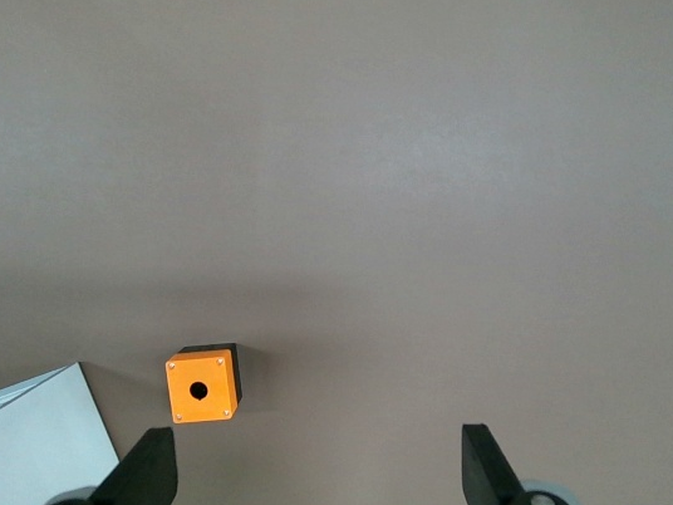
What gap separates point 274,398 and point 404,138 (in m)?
0.379

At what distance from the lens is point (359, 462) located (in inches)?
25.76

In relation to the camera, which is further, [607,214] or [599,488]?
[599,488]

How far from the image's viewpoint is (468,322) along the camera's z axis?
628 millimetres

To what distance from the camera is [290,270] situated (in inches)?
24.76

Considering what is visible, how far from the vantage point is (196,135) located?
614 millimetres

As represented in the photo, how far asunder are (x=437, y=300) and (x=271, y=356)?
0.751ft

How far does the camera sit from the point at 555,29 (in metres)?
0.585

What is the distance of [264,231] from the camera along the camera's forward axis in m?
0.624

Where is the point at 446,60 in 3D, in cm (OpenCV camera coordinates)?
(13.5, -23.5, 59.4)

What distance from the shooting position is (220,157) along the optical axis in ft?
2.022

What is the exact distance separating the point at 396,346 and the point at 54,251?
0.460 m

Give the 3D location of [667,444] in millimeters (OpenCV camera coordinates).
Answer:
(448, 260, 636)

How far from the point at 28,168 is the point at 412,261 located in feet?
1.653

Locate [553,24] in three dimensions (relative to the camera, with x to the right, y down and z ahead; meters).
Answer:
(0.265, -0.279, 0.584)

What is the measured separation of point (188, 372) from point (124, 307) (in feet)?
0.450

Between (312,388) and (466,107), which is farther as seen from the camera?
(312,388)

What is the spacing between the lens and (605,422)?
636mm

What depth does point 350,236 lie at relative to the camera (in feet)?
2.039

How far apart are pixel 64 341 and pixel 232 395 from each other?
0.809ft

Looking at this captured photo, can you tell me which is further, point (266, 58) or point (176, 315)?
point (176, 315)
